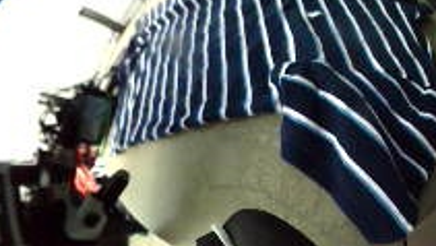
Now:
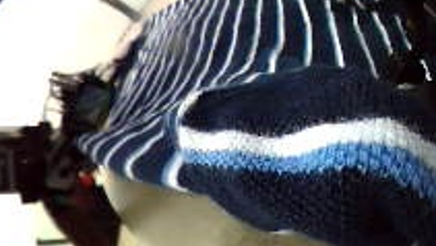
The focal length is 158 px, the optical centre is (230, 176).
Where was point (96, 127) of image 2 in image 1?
[99, 140]
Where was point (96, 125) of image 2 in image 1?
[98, 138]
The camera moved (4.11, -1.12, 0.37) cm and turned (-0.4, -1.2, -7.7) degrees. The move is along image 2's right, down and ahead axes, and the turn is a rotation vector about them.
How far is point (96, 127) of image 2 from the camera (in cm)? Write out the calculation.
In image 1: (99, 140)
Lens distortion: too large to triangulate
Estimated depth ~ 31.4 cm
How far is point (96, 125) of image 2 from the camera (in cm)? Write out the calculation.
In image 1: (98, 138)
Lens distortion: too large to triangulate
Estimated depth ~ 31.1 cm
